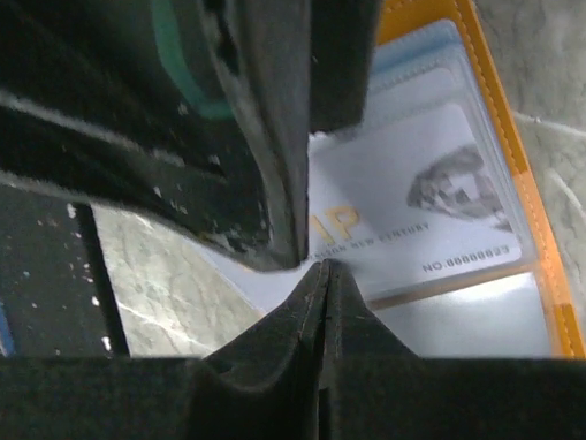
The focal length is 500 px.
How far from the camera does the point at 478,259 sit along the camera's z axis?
0.469 ft

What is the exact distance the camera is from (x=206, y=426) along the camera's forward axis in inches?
1.50

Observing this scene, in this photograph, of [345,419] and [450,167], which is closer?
[345,419]

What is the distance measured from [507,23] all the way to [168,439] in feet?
0.43

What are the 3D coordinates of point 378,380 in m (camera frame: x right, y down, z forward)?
(0.006, 0.010, 0.032)

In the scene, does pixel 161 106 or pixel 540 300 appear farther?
pixel 540 300

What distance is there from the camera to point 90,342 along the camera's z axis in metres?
0.23

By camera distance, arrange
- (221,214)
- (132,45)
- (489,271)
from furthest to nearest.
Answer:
(489,271) → (221,214) → (132,45)

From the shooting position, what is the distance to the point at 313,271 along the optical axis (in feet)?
0.45

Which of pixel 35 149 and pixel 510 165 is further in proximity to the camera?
pixel 510 165

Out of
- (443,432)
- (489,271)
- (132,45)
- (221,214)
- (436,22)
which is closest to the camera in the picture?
(443,432)

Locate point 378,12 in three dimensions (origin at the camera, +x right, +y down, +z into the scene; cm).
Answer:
(1.5, -3.7, 8.7)

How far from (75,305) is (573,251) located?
20.1cm

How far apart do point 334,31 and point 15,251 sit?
19.8cm

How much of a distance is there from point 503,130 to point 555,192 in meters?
0.02

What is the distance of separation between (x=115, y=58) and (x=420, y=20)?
93 mm

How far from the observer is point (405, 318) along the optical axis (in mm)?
158

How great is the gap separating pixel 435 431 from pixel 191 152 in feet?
0.17

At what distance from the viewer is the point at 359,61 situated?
0.10 meters

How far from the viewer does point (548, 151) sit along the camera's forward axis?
5.19 inches

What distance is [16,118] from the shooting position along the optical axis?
0.07 m

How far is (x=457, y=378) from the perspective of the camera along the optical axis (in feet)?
0.10

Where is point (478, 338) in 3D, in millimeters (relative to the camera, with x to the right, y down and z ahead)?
(59, 37, 153)
